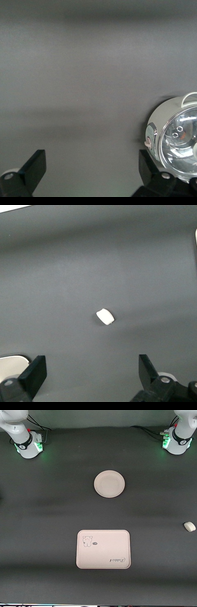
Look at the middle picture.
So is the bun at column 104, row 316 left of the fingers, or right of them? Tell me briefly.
Right, no doubt.

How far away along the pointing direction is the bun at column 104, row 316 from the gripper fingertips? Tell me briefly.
38.6 cm from the fingertips.

